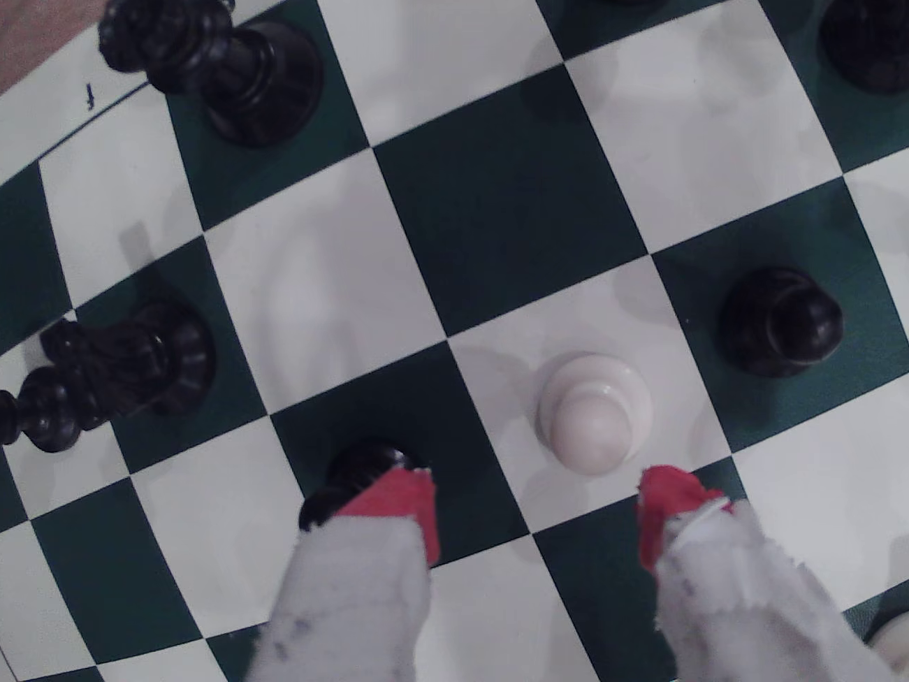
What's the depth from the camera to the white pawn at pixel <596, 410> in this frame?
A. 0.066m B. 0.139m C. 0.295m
B.
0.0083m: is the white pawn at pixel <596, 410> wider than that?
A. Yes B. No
A.
